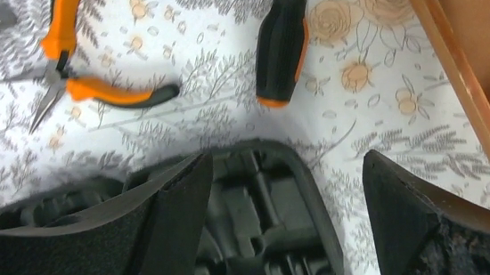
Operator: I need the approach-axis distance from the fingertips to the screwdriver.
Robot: ~8.8 cm
